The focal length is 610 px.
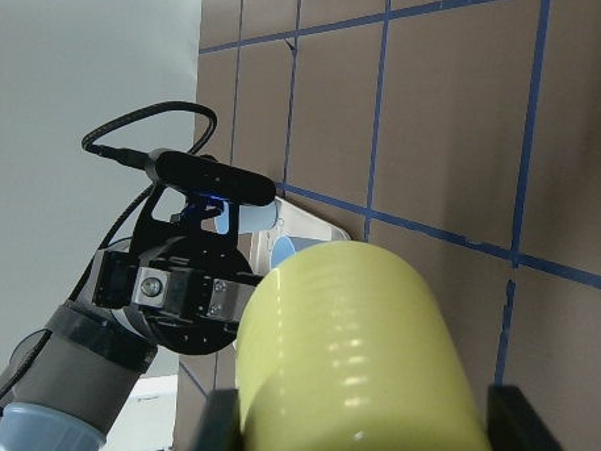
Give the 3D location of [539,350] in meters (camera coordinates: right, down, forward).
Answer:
(0.208, 0.108, 0.530)

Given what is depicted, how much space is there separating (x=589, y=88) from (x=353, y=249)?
38.2 cm

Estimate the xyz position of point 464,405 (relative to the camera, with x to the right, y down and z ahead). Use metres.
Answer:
(0.036, 0.039, 0.135)

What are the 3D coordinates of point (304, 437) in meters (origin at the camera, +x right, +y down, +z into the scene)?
(0.001, 0.042, 0.125)

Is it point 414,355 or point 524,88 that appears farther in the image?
point 524,88

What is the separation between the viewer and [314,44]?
87.8 cm

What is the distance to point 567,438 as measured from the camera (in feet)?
1.660

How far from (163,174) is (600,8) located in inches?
14.25

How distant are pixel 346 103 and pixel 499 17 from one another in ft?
0.895

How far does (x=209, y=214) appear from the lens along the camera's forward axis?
1.332 ft

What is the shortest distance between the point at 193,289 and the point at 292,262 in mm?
126

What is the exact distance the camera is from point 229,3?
1178 millimetres

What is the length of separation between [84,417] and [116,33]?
42.40 inches

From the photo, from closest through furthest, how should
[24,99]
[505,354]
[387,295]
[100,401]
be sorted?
[387,295] → [100,401] → [505,354] → [24,99]

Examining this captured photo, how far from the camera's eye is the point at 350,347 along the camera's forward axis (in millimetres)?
143

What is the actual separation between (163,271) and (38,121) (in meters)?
1.145

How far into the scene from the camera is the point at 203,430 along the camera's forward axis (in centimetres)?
13.3

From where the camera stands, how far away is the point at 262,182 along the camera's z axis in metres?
0.415

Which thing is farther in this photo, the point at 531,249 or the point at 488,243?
the point at 488,243

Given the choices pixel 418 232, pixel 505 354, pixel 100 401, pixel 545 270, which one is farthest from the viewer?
pixel 418 232

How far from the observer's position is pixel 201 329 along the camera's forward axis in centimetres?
31.8

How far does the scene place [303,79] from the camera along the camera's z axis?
0.912m

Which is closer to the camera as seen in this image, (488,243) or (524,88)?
(524,88)
